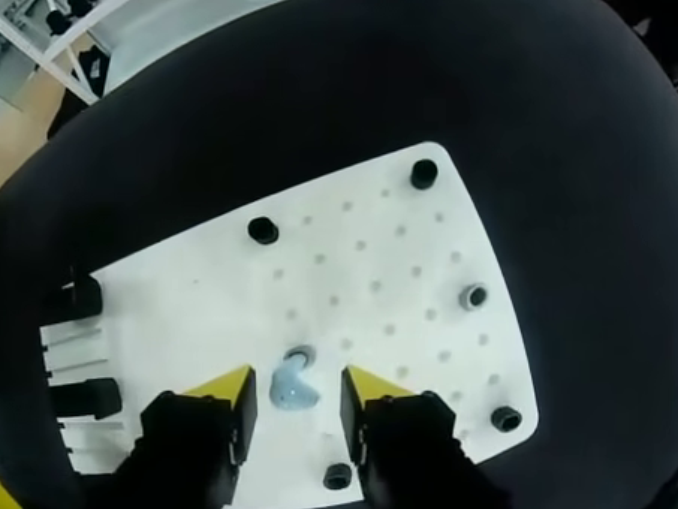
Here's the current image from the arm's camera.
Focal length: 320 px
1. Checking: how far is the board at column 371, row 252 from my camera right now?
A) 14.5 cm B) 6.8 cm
A)
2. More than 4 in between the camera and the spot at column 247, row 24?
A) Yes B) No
A)
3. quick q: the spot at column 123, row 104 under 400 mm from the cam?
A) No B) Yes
B)
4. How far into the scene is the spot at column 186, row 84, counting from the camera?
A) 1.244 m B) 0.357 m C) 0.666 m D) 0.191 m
D)
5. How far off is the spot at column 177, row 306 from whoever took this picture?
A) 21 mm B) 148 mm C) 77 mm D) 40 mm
B)
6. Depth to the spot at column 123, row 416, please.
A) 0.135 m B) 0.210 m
A)
